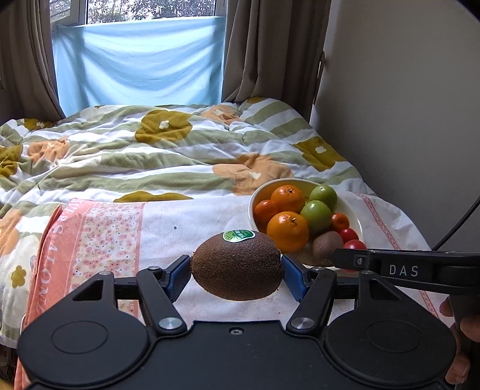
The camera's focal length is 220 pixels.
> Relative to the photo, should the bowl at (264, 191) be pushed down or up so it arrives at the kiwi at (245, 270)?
Down
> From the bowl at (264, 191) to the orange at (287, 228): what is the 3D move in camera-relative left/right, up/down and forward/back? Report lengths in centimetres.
Right 2.2 centimeters, down 5.6 centimeters, back 8.6 centimeters
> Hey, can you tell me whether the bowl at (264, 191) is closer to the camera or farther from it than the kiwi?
Farther
